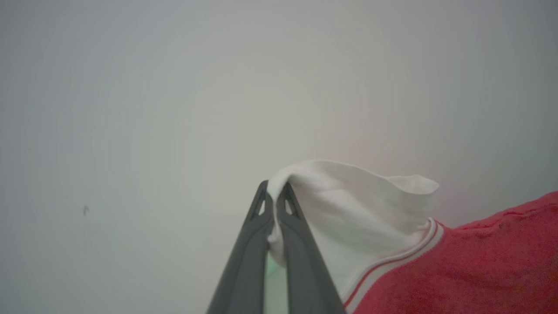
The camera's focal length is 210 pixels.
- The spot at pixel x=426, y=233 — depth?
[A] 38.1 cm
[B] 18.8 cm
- [B]
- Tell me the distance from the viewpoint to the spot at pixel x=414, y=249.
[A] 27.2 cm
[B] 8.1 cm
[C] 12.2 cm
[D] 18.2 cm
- [D]
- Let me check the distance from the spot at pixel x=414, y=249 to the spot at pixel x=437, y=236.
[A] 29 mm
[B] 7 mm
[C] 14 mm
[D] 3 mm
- [A]
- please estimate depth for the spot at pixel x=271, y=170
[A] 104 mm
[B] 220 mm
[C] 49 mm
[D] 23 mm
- [B]
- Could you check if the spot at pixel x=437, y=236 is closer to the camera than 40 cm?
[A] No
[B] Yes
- [B]
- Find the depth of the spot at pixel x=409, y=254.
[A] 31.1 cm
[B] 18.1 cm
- [B]
